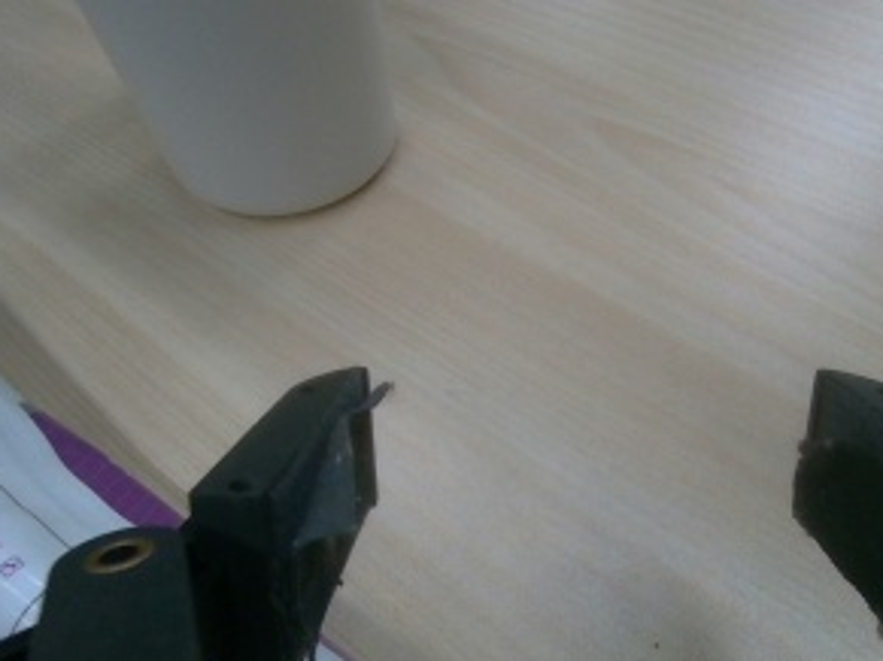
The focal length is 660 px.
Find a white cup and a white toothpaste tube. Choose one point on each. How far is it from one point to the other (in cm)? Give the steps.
White cup: pixel (253, 74), depth: about 16.0 cm
White toothpaste tube: pixel (4, 492), depth: about 11.9 cm
Offset across the image: about 9.8 cm
Depth offset = 16.0 - 11.9 = 4.1 cm
Distance = sqrt(offset across the image^2 + depth offset^2) = sqrt(9.8^2 + 4.1^2) = 10.6 cm
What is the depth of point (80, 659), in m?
0.051
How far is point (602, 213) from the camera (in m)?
0.199
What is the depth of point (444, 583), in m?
0.138
